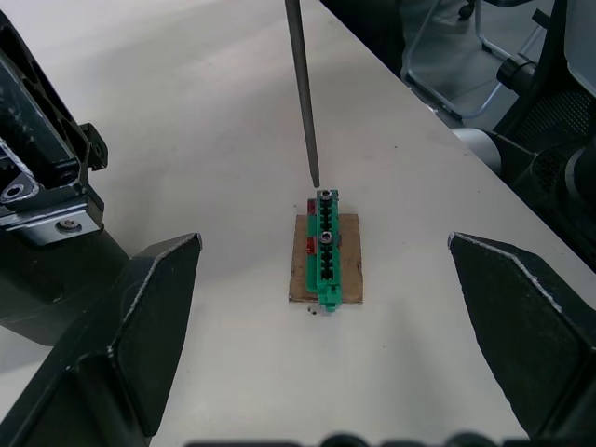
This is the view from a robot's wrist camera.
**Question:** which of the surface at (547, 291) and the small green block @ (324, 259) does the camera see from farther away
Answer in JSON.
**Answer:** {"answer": "small green block @ (324, 259)"}

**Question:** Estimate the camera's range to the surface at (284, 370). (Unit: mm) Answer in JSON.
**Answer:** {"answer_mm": 126}

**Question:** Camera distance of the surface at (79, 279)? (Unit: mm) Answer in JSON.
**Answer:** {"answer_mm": 121}

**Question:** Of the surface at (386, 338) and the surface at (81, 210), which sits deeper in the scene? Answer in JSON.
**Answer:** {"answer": "surface at (386, 338)"}

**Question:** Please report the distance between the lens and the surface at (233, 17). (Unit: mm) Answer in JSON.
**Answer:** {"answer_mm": 285}

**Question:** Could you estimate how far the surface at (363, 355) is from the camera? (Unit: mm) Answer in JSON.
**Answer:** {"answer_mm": 127}

